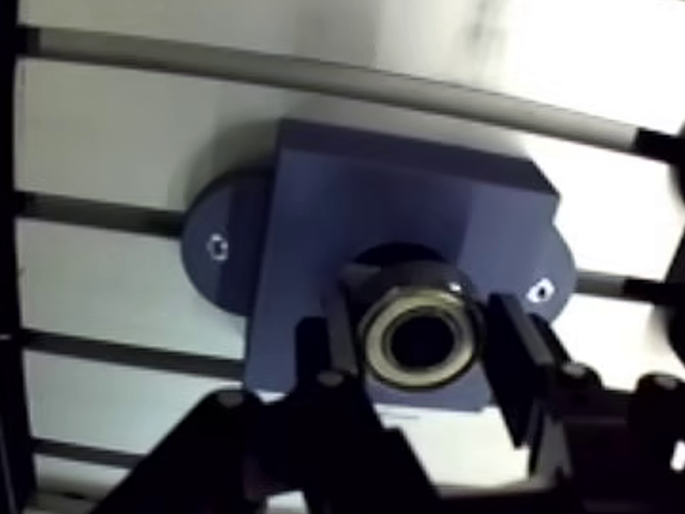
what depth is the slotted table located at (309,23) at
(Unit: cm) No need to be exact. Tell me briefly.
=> I'd say 18 cm.
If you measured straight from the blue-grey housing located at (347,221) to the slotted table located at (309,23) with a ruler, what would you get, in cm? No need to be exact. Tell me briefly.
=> approx 5 cm
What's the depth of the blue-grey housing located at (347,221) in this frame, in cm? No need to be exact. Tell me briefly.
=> Close to 19 cm.
